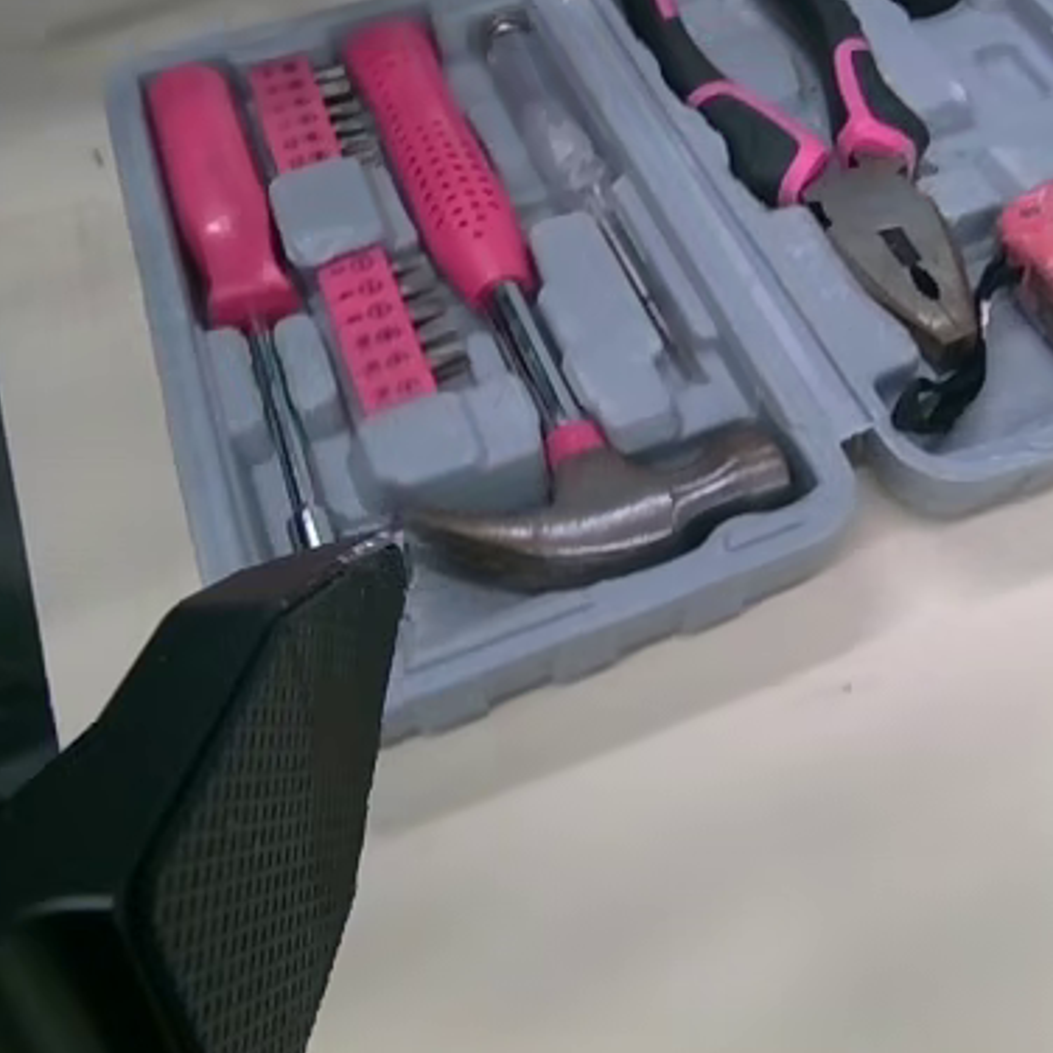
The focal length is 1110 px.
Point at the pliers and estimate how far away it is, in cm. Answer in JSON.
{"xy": [880, 222], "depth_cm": 26.0}
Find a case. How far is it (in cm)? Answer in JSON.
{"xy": [1037, 82], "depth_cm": 29.3}
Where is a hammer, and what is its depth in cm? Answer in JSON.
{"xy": [620, 516], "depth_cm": 21.3}
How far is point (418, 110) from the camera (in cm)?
28.0
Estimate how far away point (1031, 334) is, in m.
0.252
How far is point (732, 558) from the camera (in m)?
0.206
